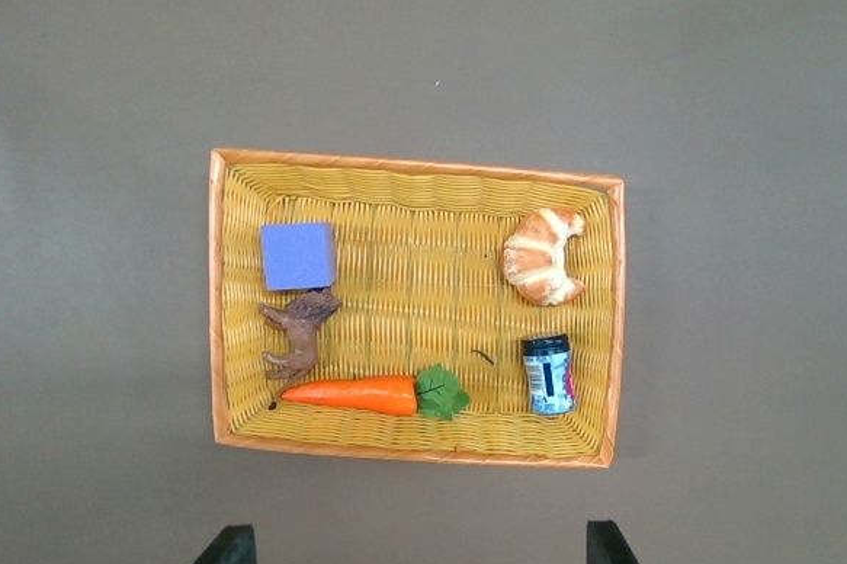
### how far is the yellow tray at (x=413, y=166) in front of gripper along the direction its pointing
366 mm or so.

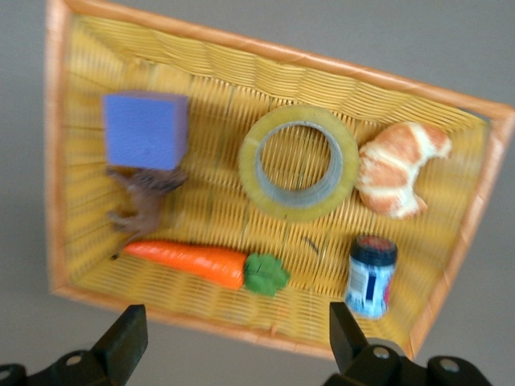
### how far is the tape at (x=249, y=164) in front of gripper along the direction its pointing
133 mm or so.

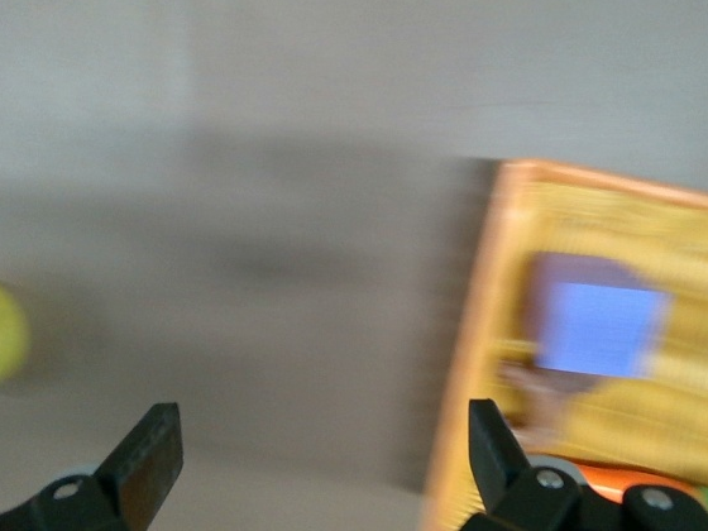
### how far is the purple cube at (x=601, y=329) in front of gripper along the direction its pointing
130 mm or so.

